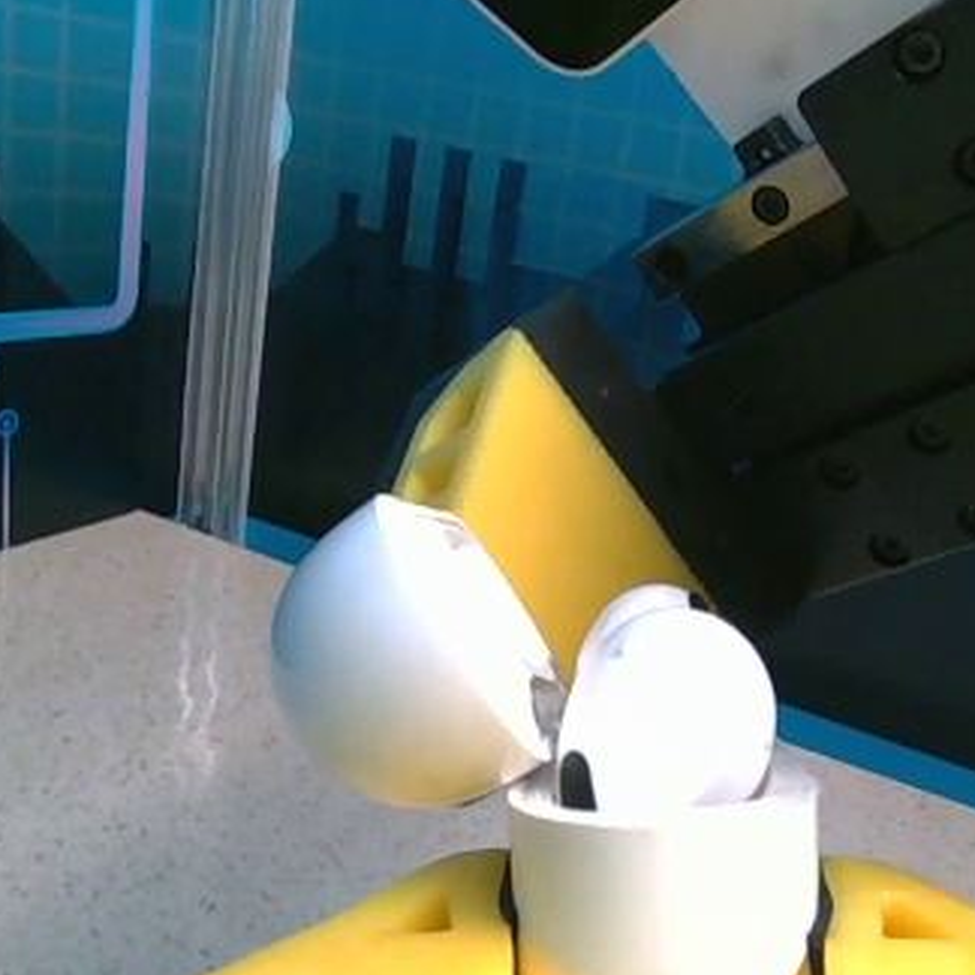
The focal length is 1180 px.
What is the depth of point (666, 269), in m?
0.183
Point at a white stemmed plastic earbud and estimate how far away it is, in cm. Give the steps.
Position in the image: (672, 699)
Edges: (570, 701), (774, 701)
Size in pixels = 774 - 570 = 204 px
Physical size ≈ 1.4 cm
Distance from the camera = focal length × physical size / size in pixels = 1180 × 1.4 / 204 = 8.1 cm
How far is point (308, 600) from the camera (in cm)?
7.4
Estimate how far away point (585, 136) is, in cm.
75.2
